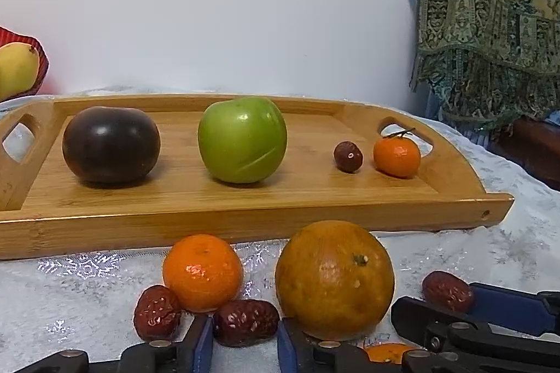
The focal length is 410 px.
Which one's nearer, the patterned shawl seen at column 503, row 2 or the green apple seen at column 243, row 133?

green apple

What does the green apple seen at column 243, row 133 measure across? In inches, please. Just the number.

2.2

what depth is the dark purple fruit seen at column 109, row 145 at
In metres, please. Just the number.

0.238

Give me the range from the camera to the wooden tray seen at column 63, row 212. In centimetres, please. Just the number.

18.9

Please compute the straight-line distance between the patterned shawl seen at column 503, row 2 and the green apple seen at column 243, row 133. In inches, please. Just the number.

31.7

